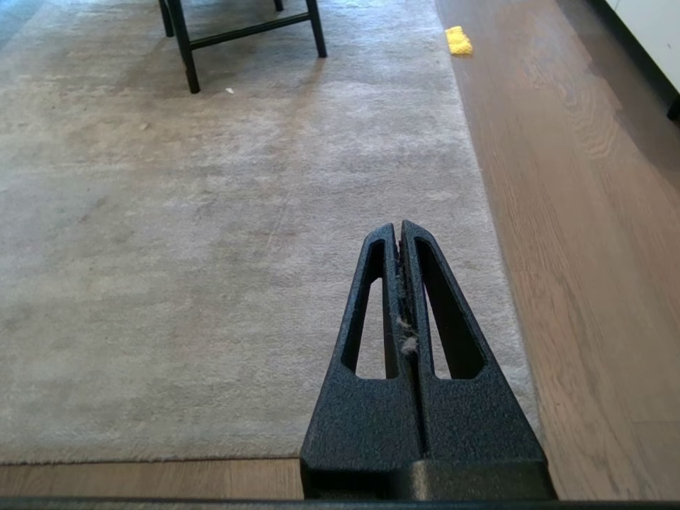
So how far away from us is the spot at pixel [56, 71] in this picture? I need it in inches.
The camera is 56.7 inches from the spot at pixel [56, 71].

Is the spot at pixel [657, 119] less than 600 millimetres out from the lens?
No.

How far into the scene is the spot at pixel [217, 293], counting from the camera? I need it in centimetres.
89.1 centimetres.

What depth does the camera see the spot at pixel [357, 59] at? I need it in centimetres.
139.1 centimetres, roughly.

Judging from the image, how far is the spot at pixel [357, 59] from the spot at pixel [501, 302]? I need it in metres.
Estimated: 0.906 metres.

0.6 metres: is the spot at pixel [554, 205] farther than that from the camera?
Yes.

